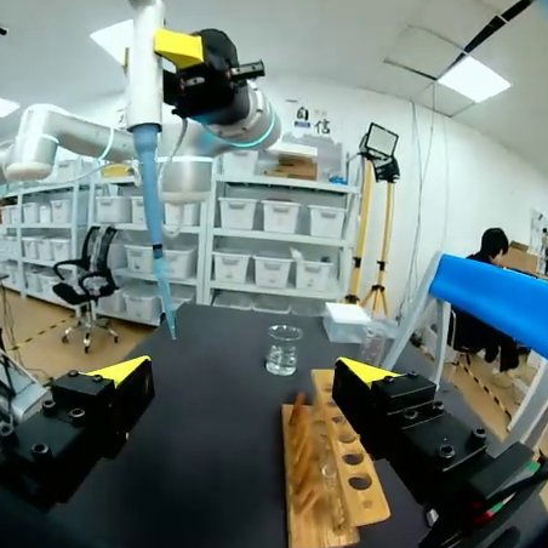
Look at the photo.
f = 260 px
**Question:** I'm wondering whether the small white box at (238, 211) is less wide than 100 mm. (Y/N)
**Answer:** N

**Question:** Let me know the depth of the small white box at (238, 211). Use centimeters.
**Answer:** The camera is 189.7 cm from the small white box at (238, 211).

